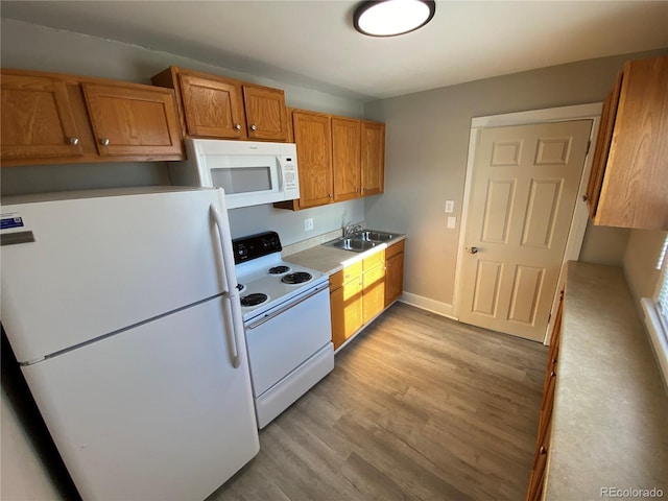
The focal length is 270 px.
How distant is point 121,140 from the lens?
1323 mm

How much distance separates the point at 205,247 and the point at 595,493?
153 centimetres

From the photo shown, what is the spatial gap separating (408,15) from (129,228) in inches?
59.2

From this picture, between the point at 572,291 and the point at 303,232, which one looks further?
the point at 303,232

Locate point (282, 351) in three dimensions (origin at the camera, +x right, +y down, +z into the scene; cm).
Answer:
(-35, 69, 185)

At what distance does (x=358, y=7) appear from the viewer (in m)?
1.21

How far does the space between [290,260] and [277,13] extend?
172 centimetres

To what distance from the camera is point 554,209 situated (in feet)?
7.59

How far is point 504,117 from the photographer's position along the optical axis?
2352mm

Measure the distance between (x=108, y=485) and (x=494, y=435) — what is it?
209 cm

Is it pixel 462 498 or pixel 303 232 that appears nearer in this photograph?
pixel 462 498

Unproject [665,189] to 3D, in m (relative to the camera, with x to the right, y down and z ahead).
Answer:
(1.50, -0.28, 1.23)

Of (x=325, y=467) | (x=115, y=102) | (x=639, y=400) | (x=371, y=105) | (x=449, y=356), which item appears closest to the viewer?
(x=639, y=400)

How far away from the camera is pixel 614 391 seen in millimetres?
1033

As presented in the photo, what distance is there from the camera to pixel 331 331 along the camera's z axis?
2307 mm

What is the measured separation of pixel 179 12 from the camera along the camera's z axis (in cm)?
121

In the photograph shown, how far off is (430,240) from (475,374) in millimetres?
1387

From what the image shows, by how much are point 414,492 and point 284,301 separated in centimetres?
129

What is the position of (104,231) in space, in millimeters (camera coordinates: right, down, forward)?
(-821, -69, 972)

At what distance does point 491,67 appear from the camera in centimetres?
209

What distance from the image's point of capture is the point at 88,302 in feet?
3.16

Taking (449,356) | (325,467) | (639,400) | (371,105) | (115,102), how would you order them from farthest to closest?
(371,105), (449,356), (325,467), (115,102), (639,400)

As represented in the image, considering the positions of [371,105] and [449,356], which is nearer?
[449,356]
